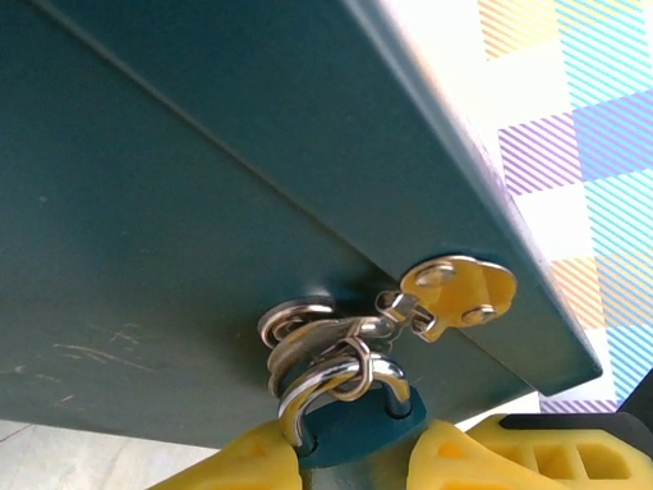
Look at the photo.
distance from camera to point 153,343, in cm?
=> 8.5 cm.
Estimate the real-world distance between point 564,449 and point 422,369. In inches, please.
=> 1.9 in.
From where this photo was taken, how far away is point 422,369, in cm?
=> 10.4 cm.
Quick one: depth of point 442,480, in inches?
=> 2.7 in.
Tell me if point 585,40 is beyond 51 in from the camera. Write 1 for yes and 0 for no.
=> 0
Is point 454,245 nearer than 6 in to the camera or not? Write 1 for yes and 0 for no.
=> 1
